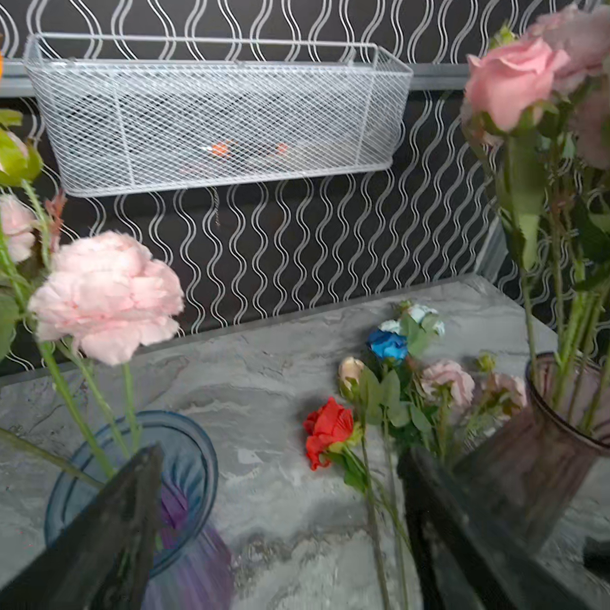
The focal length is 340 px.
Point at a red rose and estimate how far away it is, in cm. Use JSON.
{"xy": [327, 424], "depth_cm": 44.3}
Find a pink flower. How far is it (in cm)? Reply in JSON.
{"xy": [110, 295], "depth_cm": 17.3}
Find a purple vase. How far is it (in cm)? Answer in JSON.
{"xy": [523, 473], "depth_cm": 32.6}
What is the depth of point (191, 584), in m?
0.251
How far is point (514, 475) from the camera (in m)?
0.335
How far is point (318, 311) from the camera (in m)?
0.700
